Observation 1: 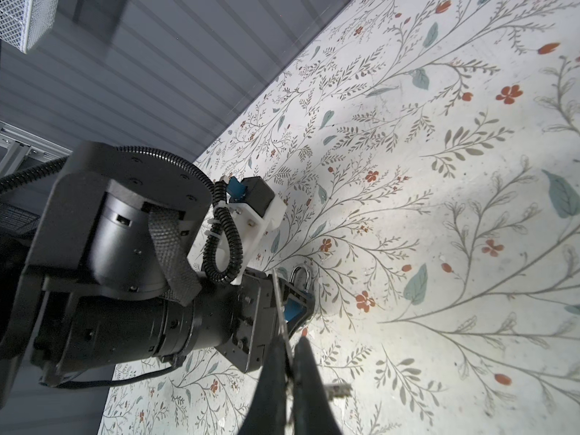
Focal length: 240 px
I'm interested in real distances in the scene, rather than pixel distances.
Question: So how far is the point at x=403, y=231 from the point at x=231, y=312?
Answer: 16.8 centimetres.

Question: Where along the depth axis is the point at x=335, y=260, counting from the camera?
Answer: 27.2 centimetres.

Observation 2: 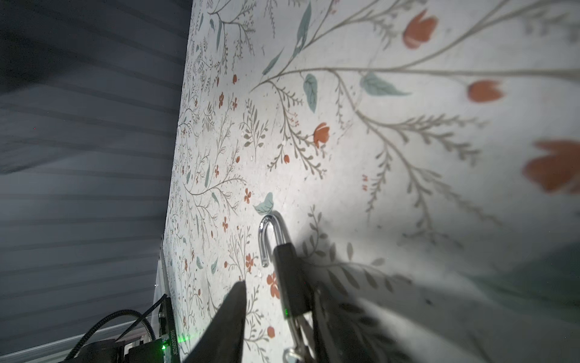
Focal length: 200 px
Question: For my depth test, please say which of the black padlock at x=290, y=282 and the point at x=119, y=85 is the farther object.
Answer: The point at x=119, y=85.

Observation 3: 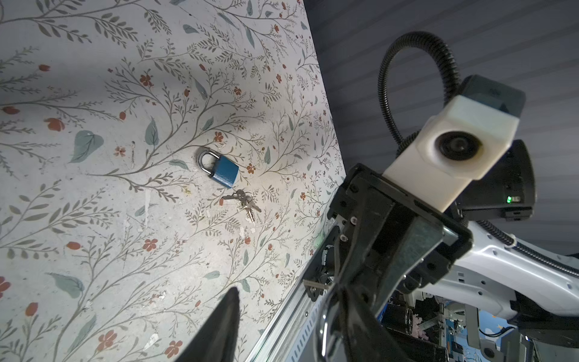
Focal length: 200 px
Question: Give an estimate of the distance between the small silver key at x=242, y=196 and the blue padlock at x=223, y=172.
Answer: 5.5 centimetres.

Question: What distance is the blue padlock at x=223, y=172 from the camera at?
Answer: 30.1 centimetres.

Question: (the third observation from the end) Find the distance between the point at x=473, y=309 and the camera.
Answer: 17.6 centimetres.

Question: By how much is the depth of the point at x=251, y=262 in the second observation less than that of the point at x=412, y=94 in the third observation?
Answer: 38.0 centimetres.

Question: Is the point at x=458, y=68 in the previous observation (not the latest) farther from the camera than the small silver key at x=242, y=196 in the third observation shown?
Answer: No.

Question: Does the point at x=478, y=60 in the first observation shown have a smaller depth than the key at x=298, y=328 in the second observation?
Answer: No.

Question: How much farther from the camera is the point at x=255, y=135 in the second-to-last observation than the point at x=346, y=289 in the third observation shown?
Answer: 8.0 centimetres.

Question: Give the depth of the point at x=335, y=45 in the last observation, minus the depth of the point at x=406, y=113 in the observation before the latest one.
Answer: 52.0 centimetres.

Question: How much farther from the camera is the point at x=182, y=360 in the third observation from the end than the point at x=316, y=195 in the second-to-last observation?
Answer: 7.9 centimetres.

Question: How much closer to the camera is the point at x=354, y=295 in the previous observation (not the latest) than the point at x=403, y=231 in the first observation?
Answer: 14.2 centimetres.

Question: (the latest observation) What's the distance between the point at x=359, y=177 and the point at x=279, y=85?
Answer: 33.9 centimetres.

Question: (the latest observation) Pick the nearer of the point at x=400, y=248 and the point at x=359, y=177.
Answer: The point at x=400, y=248.

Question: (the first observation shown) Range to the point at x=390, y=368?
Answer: 20.2 centimetres.

